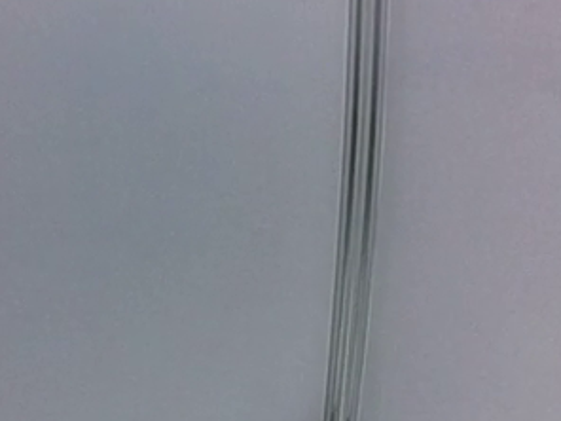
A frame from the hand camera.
Operator: Quick one: depth of the spot at (105, 88)? I need it in cm. Return JSON.
Robot: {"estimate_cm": 54.0}
Operator: How far into the scene is the spot at (135, 234), counting from the camera? I need it in cm. Return JSON.
Robot: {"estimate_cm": 58.7}
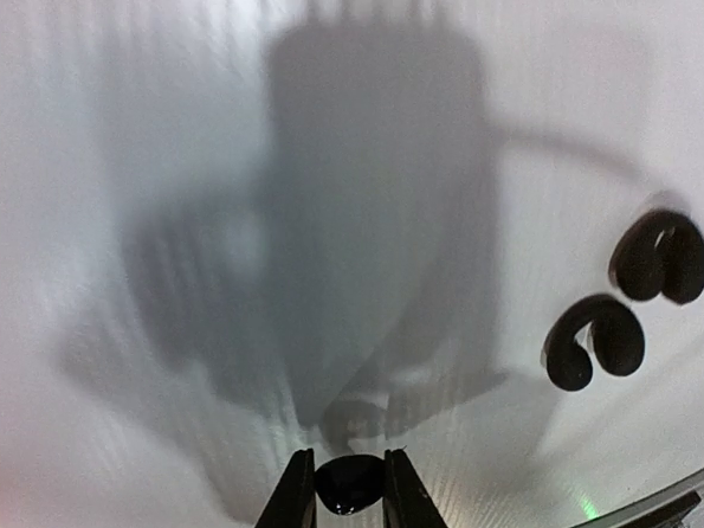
Operator: Quick one: depth of the stemmed earbud at (350, 484)? I need it in cm. Return JSON.
Robot: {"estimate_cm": 8.8}
Operator: How far into the scene is the spot at (524, 72), counting from the camera? I need it in cm. Return JSON.
Robot: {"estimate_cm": 6.1}
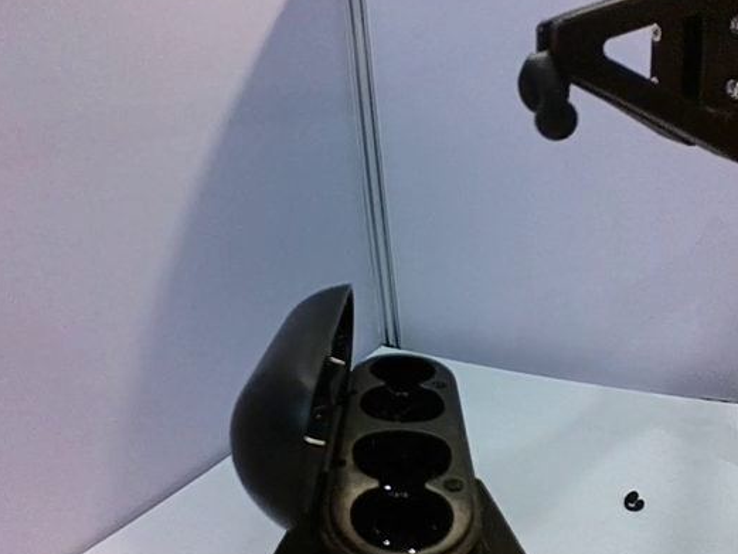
Operator: Quick one: depth of the small black rounded earbud at (550, 95)? I need it in cm. Return JSON.
Robot: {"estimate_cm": 11.9}
Operator: How far into the scene is the spot at (574, 50), counting from the camera? I need it in cm. Return JSON.
Robot: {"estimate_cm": 11.4}
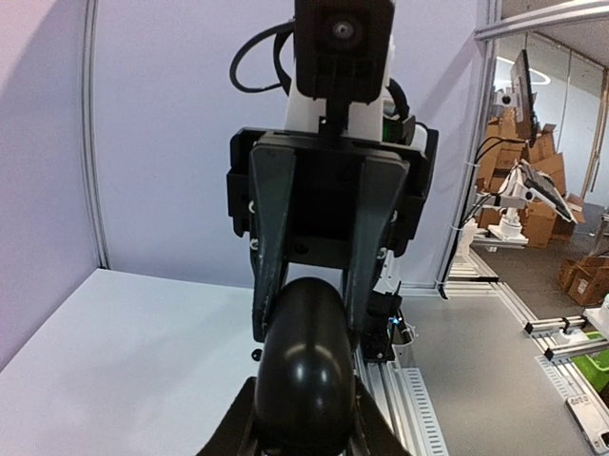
Operator: Quick one: depth of the glossy black oval charging case at (304, 351)? I need it in cm. Return JSON.
Robot: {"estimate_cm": 7.3}
Operator: How far into the scene is the spot at (103, 412), counting from the camera? I need it in cm. Return JSON.
Robot: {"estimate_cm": 42.2}
